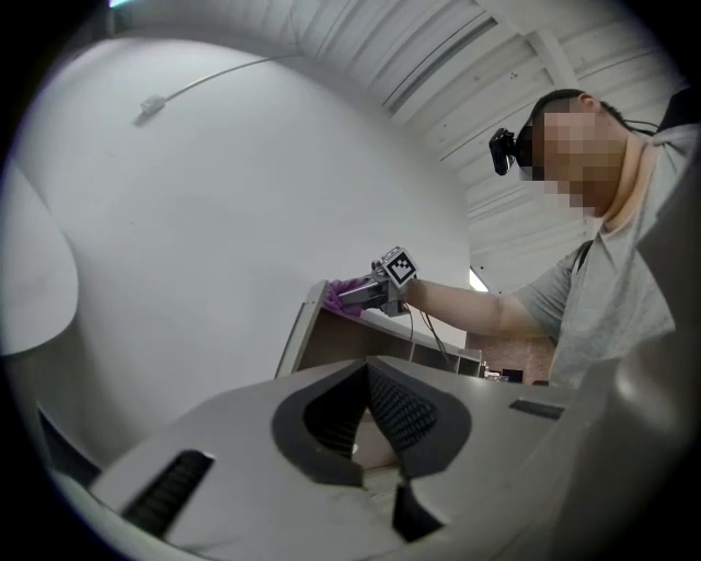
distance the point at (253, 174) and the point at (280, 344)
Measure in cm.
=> Taking depth into account, the point at (253, 174) and the point at (280, 344) are 52.1 centimeters apart.
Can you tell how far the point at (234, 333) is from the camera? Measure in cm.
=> Along the camera's viewing axis, the point at (234, 333) is 34.8 centimeters out.
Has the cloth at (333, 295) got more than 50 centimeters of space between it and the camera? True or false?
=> False
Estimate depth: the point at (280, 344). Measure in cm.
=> The depth of the point at (280, 344) is 39.9 centimeters.
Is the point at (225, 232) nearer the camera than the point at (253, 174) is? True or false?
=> True
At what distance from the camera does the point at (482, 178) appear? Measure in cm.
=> The point at (482, 178) is at a depth of 122.7 centimeters.
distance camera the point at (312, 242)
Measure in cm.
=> Measured from the camera, the point at (312, 242) is 49.8 centimeters away.
